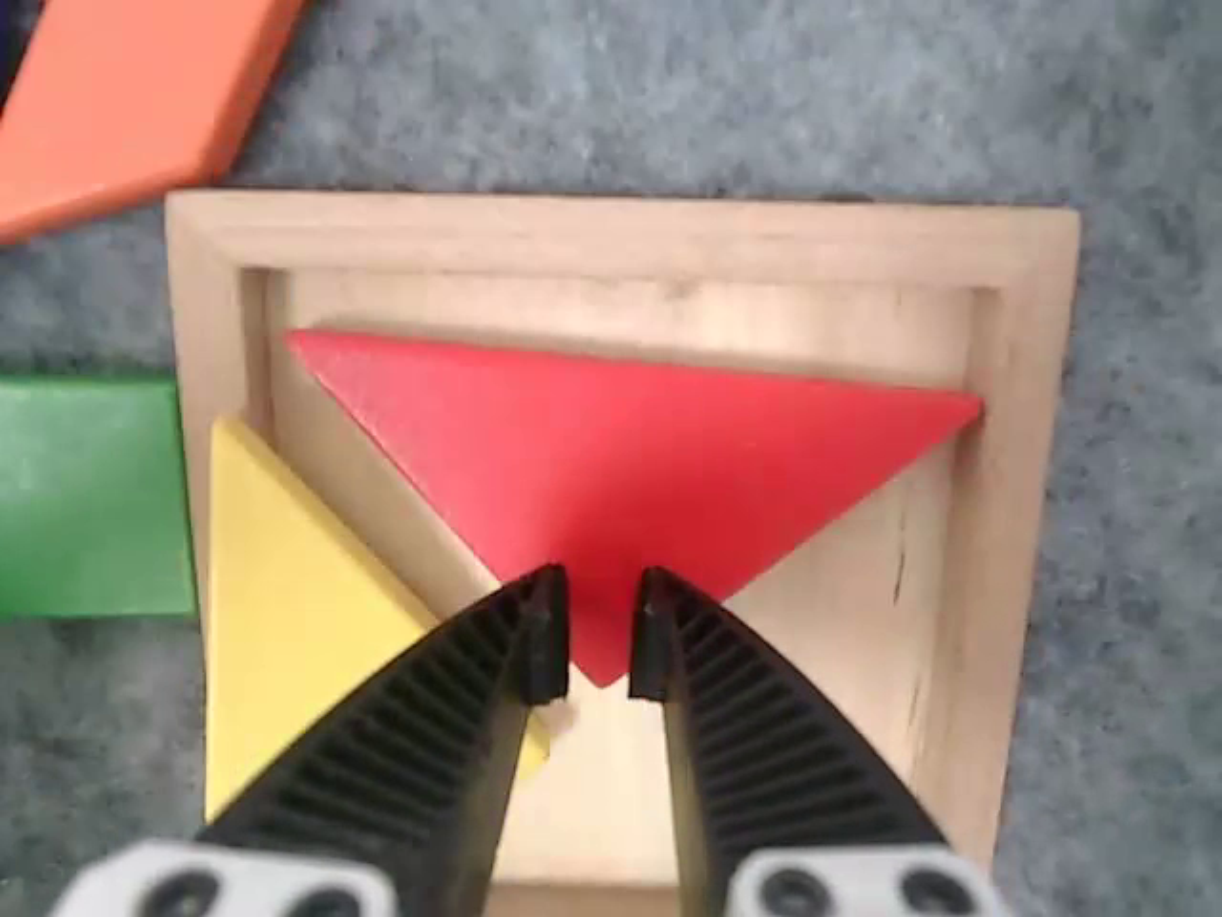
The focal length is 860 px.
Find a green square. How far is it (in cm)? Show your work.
Pixel: (96, 530)
Opposite edges: (98, 379), (98, 616)
Apparent span = 616 - 379 = 237 px
Physical span: about 3.5 cm
Distance = focal length * physical span / apparent span = 860 * 3.5 / 237 = 12.7 cm
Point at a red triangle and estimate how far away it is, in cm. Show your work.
Pixel: (608, 469)
Opposite edges: (605, 683), (636, 362)
Apparent span = sqrt((636 - 605)^2 + (683 - 362)^2) = 322 px
Physical span: about 4.8 cm
Distance = focal length * physical span / apparent span = 860 * 4.8 / 322 = 12.8 cm
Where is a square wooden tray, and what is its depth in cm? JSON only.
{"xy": [898, 606], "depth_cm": 13.3}
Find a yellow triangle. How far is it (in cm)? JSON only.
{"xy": [308, 612], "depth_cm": 12.1}
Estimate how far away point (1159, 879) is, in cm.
14.5
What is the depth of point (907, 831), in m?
0.08
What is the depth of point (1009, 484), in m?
0.12
